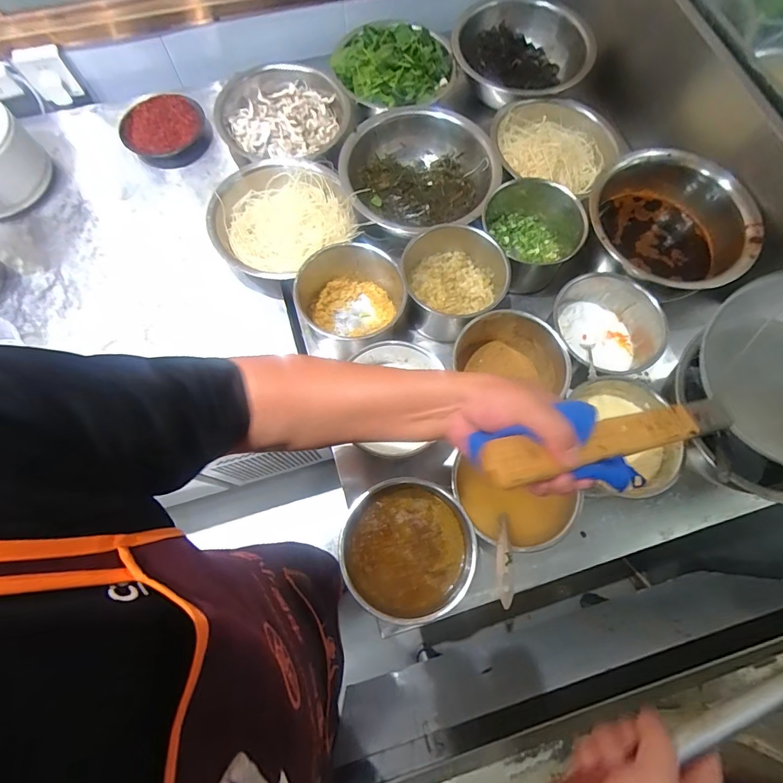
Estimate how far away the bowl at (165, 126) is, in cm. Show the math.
Edge pixels: (118, 131), (212, 131)
Physical span ≈ 19.3 cm
Apparent span = 212 − 118 = 94 px
Focal length ≈ 420 px
Distance from the camera = focal length × physical span / apparent span = 420 × 19.3 / 94 = 86.2 cm
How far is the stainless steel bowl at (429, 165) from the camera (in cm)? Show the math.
Edge pixels: (338, 172), (502, 172)
Physical span ≈ 30.8 cm
Apparent span = 502 − 338 = 164 px
Distance from the camera = focal length × physical span / apparent span = 420 × 30.8 / 164 = 78.9 cm
